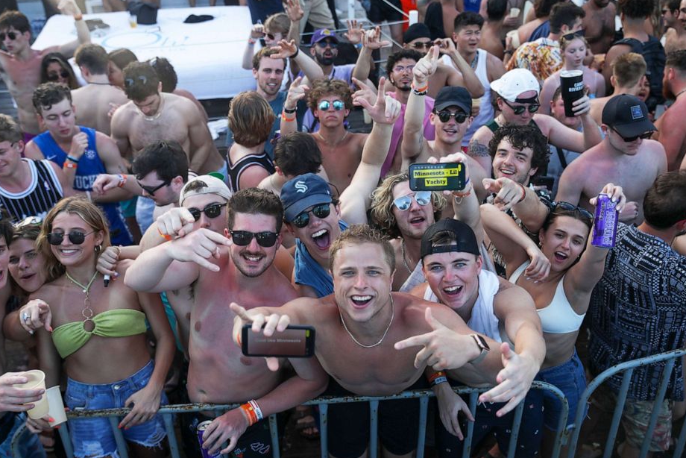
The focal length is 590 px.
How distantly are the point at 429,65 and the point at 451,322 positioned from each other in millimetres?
1871

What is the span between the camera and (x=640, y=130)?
369 cm

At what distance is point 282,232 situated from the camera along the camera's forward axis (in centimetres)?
356

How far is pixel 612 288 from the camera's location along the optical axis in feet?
10.6

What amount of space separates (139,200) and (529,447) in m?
3.24

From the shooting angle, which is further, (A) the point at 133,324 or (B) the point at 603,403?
(B) the point at 603,403

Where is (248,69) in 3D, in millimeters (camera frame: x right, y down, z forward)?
(-1175, -1985, 7353)

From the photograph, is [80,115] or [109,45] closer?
[80,115]

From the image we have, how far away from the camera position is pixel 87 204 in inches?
121

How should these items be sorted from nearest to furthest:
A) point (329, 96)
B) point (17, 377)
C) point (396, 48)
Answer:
1. point (17, 377)
2. point (329, 96)
3. point (396, 48)

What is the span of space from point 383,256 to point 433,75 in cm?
335

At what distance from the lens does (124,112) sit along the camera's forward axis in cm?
504

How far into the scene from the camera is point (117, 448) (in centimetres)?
302

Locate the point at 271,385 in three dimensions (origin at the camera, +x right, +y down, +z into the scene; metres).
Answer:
(-0.35, 0.77, 2.88)

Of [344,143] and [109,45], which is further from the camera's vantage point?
[109,45]

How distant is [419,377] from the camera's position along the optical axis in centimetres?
283

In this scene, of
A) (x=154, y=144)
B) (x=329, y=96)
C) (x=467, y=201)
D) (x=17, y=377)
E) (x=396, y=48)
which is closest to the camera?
(x=17, y=377)

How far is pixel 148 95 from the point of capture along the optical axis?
4751mm

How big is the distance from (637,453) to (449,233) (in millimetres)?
1860

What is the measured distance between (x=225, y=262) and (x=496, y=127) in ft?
8.02

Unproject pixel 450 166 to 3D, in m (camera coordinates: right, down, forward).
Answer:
(0.50, -0.29, 2.75)

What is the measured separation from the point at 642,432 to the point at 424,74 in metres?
2.47

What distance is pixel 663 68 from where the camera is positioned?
6.00 m
